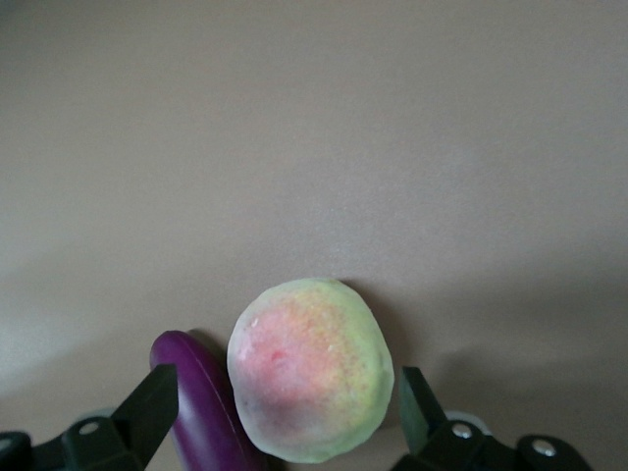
Operator: Would you mind estimating how wide the peach is (mm)? A rough figure will do.
Robot: 67
Operator: What is the distance between the camera and the peach (mm)? A rough figure will do.
Robot: 145
